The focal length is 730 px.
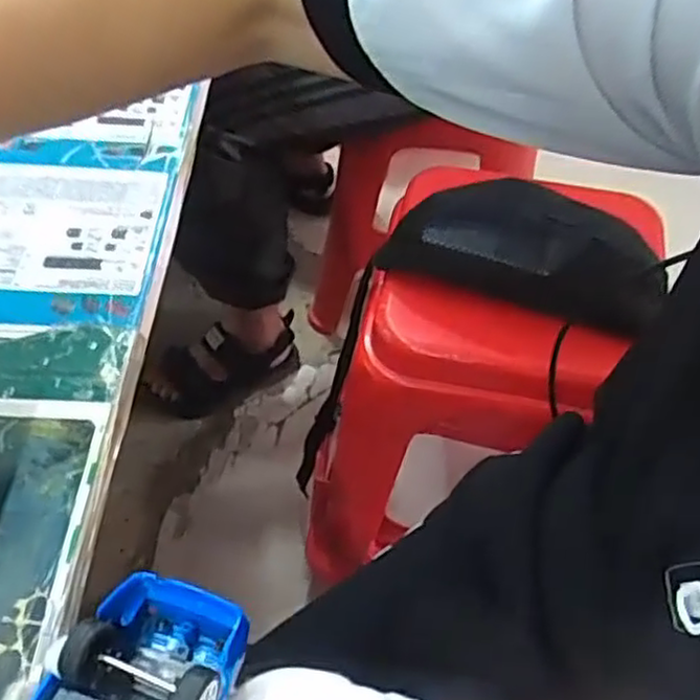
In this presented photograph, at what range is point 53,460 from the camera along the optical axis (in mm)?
346

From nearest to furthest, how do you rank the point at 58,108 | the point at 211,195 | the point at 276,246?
the point at 58,108 → the point at 211,195 → the point at 276,246

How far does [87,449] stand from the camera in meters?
0.35

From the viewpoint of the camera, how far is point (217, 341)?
1211mm

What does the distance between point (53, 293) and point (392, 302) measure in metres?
0.35

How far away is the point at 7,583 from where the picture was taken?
1.018ft

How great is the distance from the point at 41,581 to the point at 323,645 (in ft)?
0.73

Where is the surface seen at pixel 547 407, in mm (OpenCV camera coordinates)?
(189, 55, 692)

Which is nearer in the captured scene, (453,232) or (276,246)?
(453,232)

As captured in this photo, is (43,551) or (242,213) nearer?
(43,551)

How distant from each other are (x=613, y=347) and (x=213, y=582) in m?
0.70

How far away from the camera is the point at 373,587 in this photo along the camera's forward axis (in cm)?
50.6

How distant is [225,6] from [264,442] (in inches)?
37.29

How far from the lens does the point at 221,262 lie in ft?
3.51

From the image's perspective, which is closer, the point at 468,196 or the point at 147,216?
the point at 147,216

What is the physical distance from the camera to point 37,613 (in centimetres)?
30.2

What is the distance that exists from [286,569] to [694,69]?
0.97 metres

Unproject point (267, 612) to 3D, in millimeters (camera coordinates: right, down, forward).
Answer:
(-122, 389, 1064)

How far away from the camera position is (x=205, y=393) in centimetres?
122.6

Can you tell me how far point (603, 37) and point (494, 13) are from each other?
3.8cm

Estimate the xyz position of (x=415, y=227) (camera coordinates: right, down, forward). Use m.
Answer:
(0.063, -0.116, 0.705)

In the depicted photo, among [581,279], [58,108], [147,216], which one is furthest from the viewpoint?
[581,279]

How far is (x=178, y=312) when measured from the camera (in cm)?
117.2
